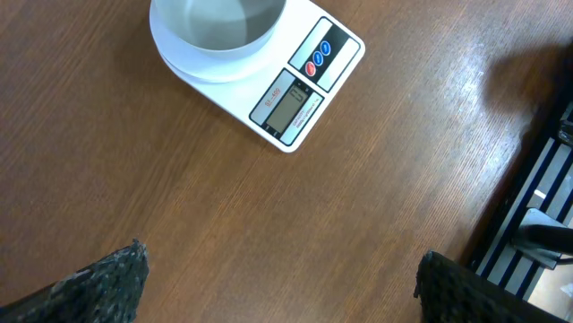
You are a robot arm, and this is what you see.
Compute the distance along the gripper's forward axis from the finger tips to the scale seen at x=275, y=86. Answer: 24.6 cm
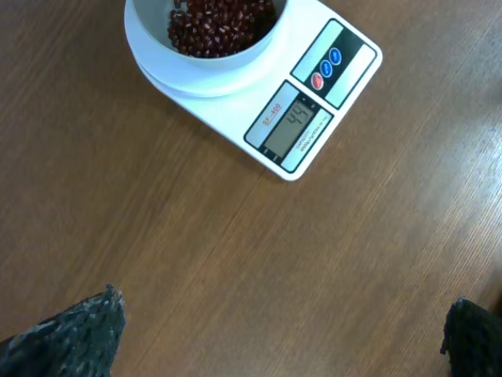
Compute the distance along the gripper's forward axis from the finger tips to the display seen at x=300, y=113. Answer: 24.5 cm
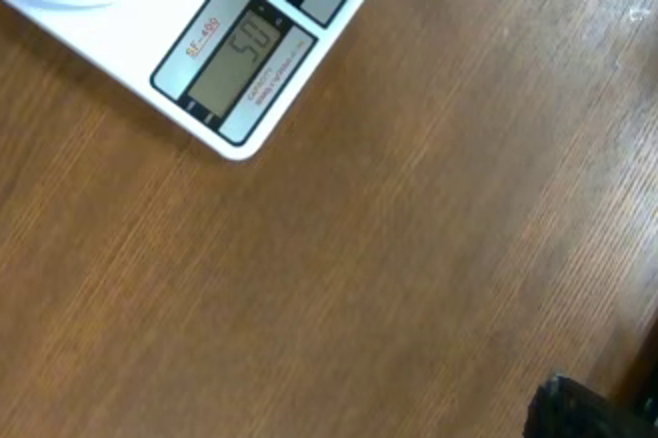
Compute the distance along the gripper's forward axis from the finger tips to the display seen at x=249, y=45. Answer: 24.4 cm
